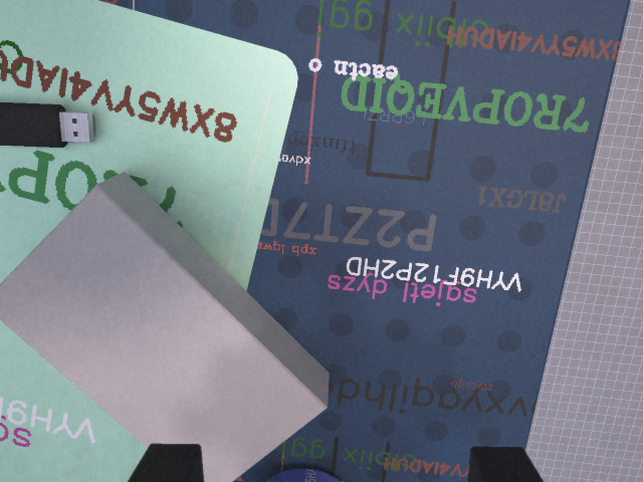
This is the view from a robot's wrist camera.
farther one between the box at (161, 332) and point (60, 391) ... point (60, 391)
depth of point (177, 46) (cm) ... 22.4
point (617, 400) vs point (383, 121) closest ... point (383, 121)
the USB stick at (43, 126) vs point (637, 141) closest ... USB stick at (43, 126)
